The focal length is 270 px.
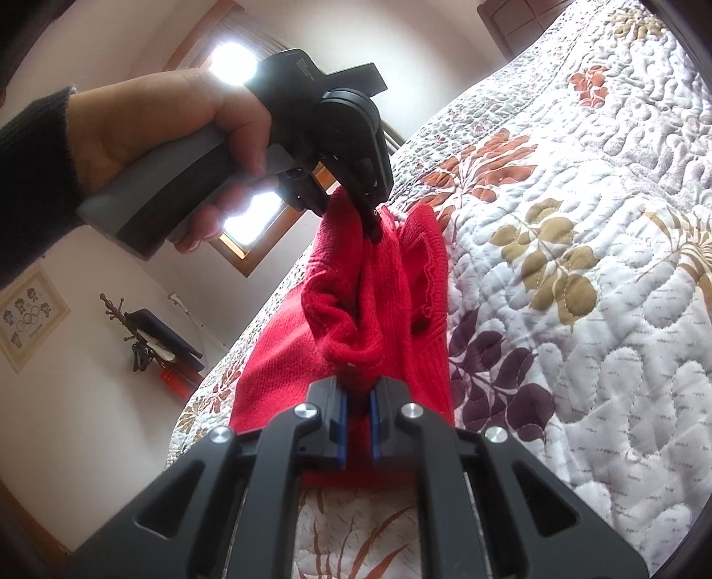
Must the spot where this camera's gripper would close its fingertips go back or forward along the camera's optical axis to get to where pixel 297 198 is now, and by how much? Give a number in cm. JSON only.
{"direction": "forward", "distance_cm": 10.2}

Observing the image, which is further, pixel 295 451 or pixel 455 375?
pixel 455 375

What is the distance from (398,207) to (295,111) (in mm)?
217

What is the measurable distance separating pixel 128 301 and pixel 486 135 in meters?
2.980

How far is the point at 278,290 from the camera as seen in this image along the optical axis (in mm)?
626

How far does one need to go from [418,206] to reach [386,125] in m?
1.637

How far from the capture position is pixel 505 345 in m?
0.120

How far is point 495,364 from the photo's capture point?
0.397ft

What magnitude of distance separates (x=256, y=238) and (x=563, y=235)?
242.7 centimetres

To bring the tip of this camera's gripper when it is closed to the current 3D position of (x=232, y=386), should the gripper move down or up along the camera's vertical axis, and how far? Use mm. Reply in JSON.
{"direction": "down", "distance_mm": 155}

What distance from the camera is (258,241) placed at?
2233 millimetres

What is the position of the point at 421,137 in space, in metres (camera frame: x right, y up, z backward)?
(0.101, 0.244, -0.377)

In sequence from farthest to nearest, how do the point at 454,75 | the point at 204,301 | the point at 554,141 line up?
the point at 204,301 > the point at 454,75 > the point at 554,141

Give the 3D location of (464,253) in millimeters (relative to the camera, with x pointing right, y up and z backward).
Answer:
(78, 28, -189)

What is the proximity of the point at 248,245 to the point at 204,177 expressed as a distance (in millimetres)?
2448

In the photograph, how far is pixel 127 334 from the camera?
5.796ft

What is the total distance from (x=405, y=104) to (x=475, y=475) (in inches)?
78.08

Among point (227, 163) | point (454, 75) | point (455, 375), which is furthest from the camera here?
point (454, 75)

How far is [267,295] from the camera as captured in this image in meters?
2.487

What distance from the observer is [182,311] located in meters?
2.465

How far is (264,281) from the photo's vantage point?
2.415 m

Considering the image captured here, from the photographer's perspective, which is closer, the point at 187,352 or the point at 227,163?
the point at 227,163

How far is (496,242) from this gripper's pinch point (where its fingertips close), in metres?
0.120

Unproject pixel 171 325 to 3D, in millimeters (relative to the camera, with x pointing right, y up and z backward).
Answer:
(-1878, -340, -2281)

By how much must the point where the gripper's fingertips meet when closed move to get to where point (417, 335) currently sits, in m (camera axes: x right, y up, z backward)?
(0.034, 0.011, -0.030)

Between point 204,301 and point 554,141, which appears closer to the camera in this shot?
point 554,141

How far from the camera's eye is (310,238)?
7.182 feet
